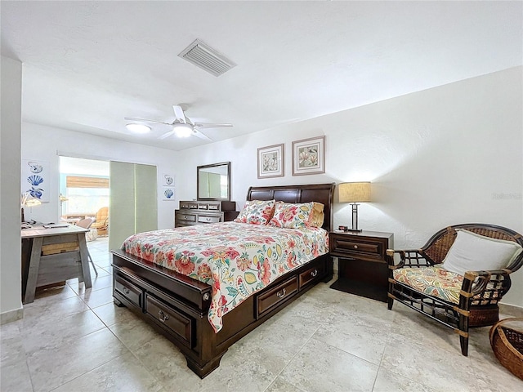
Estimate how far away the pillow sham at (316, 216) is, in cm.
334.2
